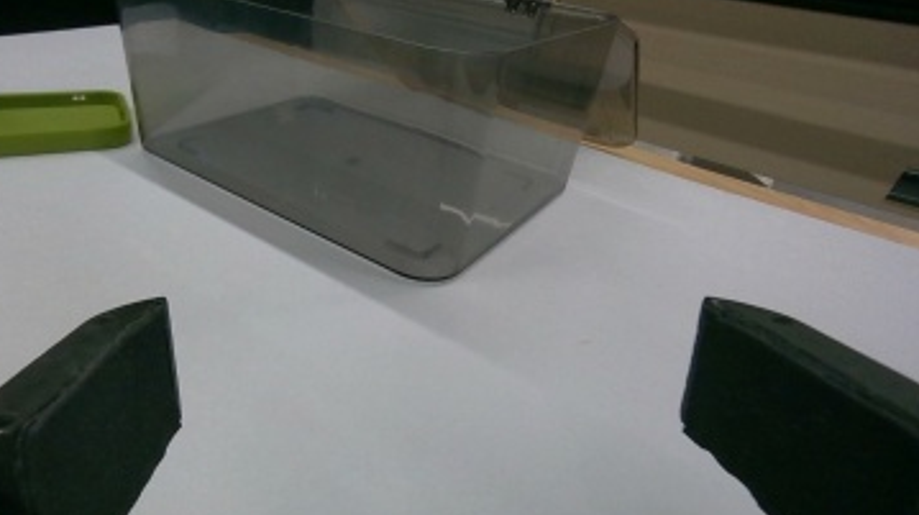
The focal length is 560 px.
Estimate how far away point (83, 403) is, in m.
0.064
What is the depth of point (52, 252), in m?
0.243
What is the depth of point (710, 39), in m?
1.201
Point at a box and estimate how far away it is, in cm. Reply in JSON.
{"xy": [382, 101], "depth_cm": 21.5}
